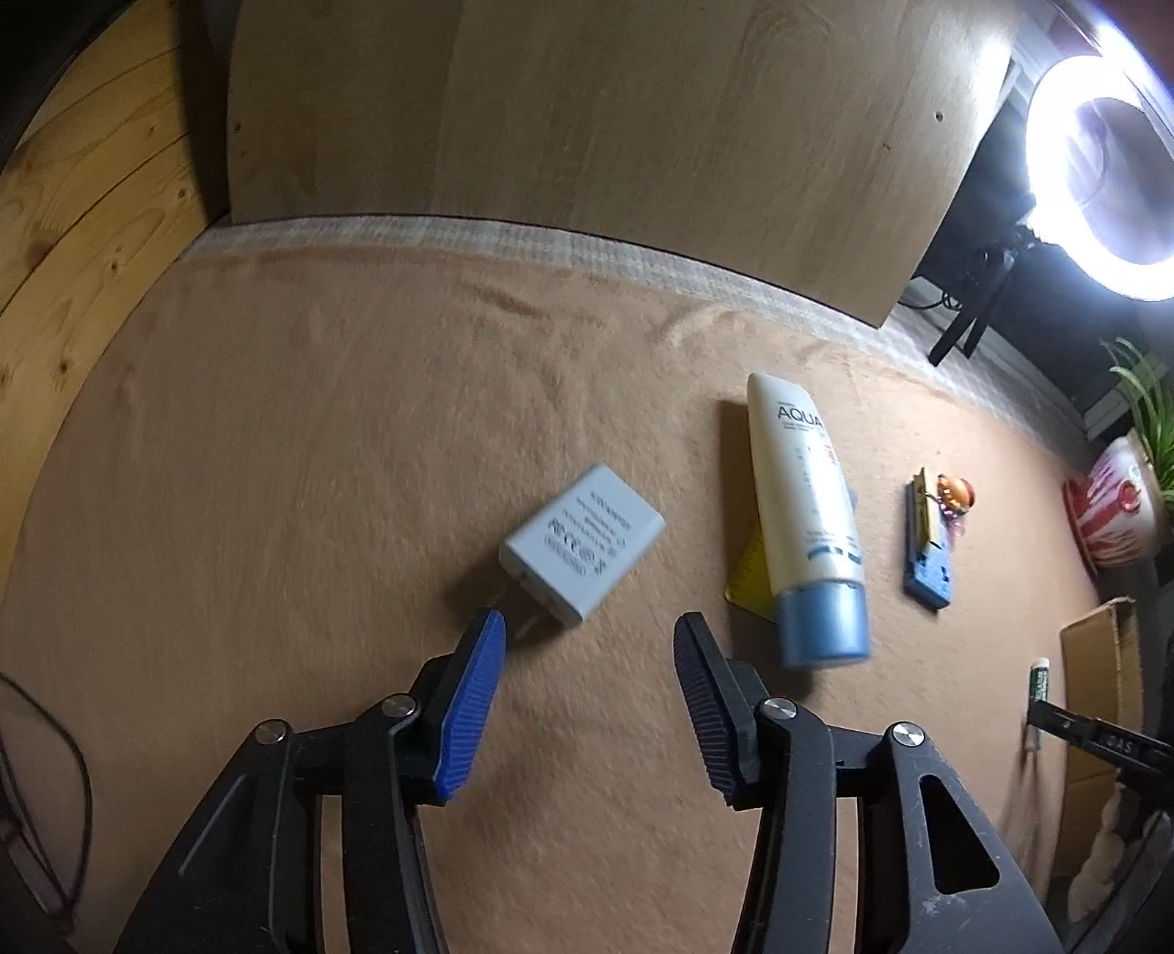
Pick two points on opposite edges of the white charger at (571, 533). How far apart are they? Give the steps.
Actual size ≈ 3.4 cm
Edge pixels: (543, 508), (620, 577)
Size in the image = √((620 − 543)² + (577 − 508)²) = 103 px
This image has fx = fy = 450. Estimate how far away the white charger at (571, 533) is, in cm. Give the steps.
Depth = focal length × actual size ÷ size in the image = 450 × 3.4 ÷ 103 = 14.9 cm
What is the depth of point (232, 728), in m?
0.105
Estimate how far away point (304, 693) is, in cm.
12.0
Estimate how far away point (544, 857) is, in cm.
11.4
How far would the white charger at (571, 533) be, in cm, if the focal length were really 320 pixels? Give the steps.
Depth = focal length × actual size ÷ size in the image = 320 × 3.4 ÷ 103 = 10.6 cm
